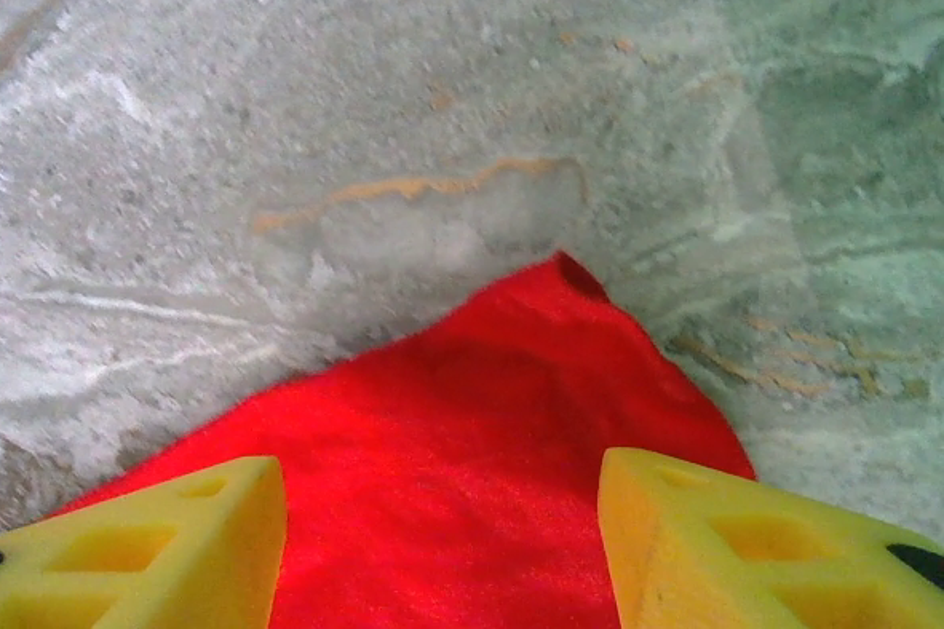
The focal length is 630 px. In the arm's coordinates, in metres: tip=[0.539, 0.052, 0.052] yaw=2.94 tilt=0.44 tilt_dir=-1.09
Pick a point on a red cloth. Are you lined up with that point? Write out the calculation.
Red cloth: at (441, 454)
Where the gripper would land: (478, 422)
Offset right in the picture ≈ -0.007 m
Offset up in the picture ≈ -0.007 m
Picture right, in the arm's axes = (cos(yaw), sin(yaw)) = (cos(2.94), sin(2.94)) = (-0.980, 0.200)
Picture up, in the arm's axes = (-sin(yaw), cos(yaw)) = (-0.200, -0.980)
Move = offset right × picture right + offset up × picture up = -0.007 × (-0.980, 0.200) + (-0.007) × (-0.200, -0.980) = (0.008, 0.005) m
Target = tip + move = (0.539, 0.052) + (0.008, 0.005) = (0.547, 0.057) m
Distance to move = √(0.008² + 0.005²) = 0.009 m
Lined up (within 0.02 m)? 0.009 < 0.02, so yes
